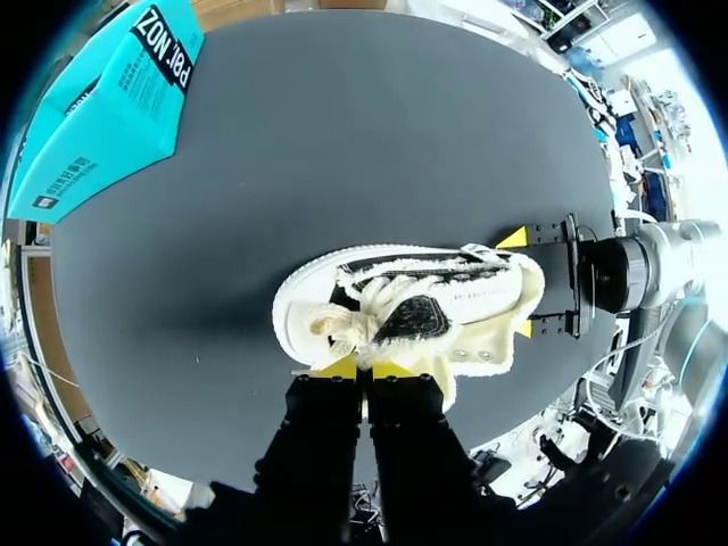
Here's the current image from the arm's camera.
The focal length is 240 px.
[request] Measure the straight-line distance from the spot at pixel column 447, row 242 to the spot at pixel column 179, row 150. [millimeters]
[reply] 311
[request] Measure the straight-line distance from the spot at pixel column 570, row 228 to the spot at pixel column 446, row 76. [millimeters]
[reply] 242
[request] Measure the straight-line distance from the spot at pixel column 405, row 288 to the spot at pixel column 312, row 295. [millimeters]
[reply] 75
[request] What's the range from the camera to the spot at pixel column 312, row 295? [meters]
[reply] 0.185
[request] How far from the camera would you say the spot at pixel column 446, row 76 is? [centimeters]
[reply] 23.0
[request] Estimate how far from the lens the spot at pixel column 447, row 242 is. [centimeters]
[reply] 23.4
